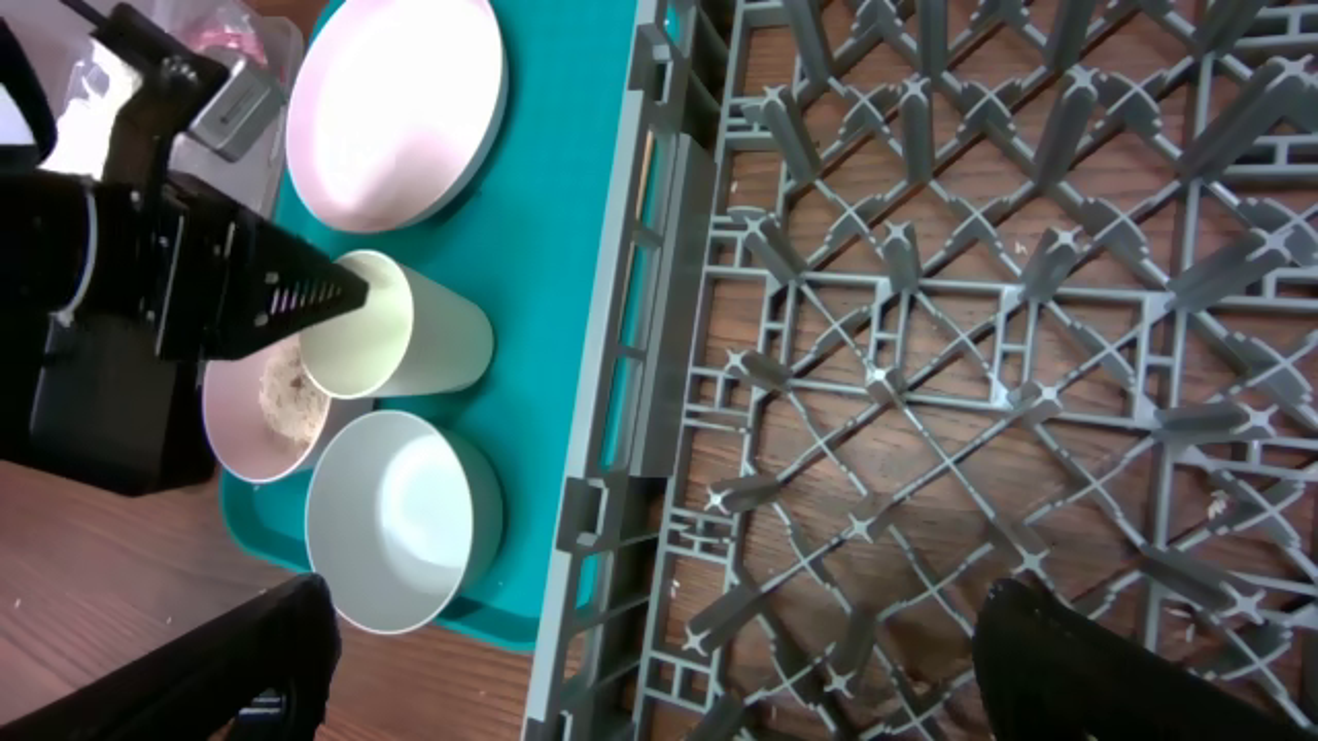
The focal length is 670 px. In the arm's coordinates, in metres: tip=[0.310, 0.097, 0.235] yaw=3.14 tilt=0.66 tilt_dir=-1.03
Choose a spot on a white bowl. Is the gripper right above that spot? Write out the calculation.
White bowl: at (404, 501)
Where the gripper would land: (842, 500)
Offset right in the picture ≈ -0.264 m
Offset up in the picture ≈ -0.010 m
Picture right, in the arm's axes = (cos(yaw), sin(yaw)) = (cos(3.14), sin(3.14)) = (-1.000, 0.002)
Picture up, in the arm's axes = (-sin(yaw), cos(yaw)) = (-0.002, -1.000)
Move = offset right × picture right + offset up × picture up = -0.264 × (-1.000, 0.002) + (-0.010) × (-0.002, -1.000) = (0.264, 0.009) m
Target = tip + move = (0.310, 0.097) + (0.264, 0.009) = (0.574, 0.106) m
Distance to move = √(0.264² + 0.009²) = 0.264 m
Lined up (within 0.02 m)? 0.264 ≥ 0.02, so no
